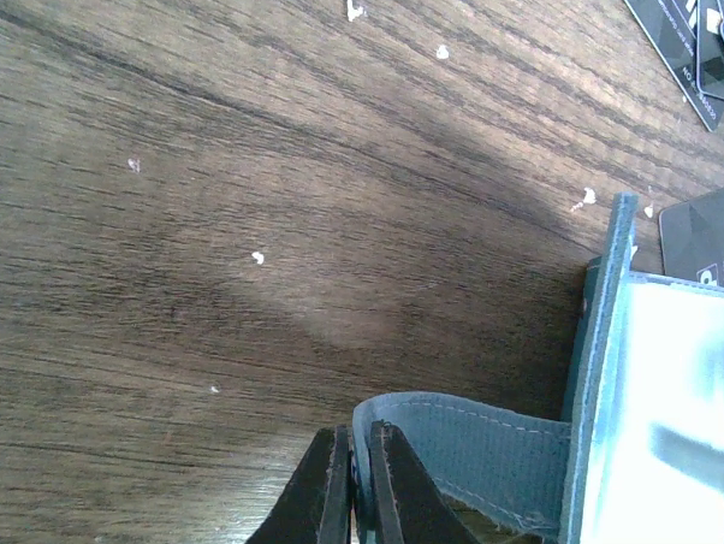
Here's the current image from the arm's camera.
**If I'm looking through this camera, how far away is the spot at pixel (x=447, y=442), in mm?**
About 119 mm.

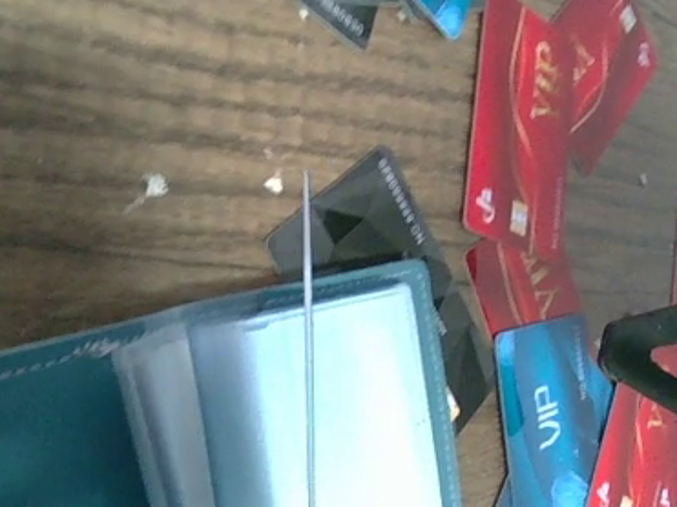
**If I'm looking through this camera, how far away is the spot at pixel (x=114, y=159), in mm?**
About 152 mm.

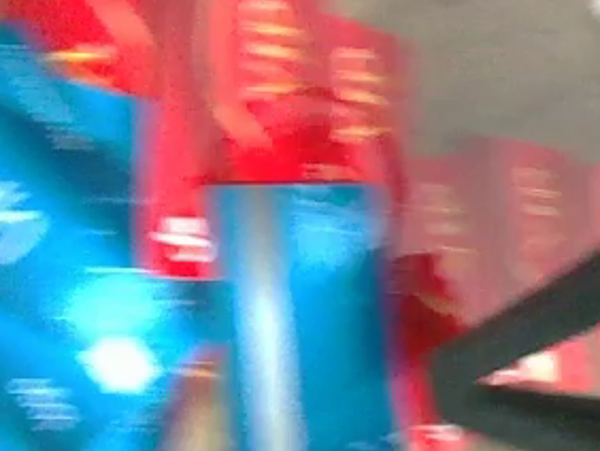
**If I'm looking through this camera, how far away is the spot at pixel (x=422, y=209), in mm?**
About 252 mm.

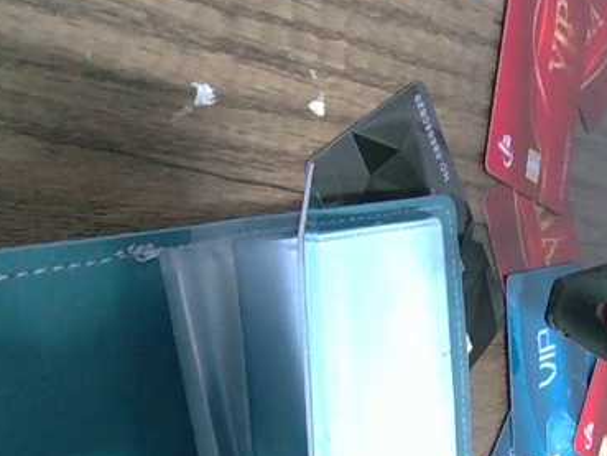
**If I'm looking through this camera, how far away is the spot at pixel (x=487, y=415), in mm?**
About 205 mm.

